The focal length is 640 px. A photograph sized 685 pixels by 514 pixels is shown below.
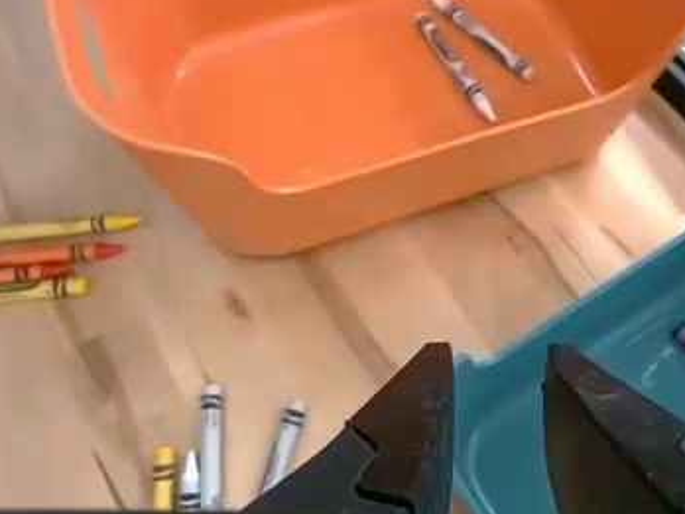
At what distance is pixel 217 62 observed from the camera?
39.3cm

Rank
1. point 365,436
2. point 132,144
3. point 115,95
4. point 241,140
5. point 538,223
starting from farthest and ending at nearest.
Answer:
point 241,140, point 538,223, point 115,95, point 132,144, point 365,436

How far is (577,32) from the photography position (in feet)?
1.223

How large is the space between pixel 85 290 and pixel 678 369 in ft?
0.952

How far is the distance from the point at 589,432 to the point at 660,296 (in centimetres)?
25.5

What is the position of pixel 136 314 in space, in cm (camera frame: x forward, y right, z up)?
(32.8, -9.7, -2.8)

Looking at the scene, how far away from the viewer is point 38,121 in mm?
388

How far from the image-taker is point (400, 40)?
39.4 cm

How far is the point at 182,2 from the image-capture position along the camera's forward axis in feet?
1.211

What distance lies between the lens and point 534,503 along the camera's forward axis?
267 mm

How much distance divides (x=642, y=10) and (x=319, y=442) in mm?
270

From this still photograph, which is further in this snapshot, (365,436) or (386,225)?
(386,225)

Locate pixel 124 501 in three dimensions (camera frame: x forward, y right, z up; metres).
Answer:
(0.288, -0.091, -0.104)

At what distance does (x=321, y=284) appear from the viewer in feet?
1.074

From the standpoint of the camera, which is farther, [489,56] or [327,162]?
[489,56]

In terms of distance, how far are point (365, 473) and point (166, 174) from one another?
201mm

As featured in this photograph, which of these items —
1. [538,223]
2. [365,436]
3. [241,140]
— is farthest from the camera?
[241,140]

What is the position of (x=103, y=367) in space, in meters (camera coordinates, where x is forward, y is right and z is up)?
(0.317, -0.108, -0.051)

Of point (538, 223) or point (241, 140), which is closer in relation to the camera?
point (538, 223)

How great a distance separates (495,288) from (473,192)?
52 millimetres

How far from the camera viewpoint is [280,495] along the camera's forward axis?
0.202 feet

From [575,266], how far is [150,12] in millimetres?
258

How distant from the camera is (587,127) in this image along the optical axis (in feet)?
0.971
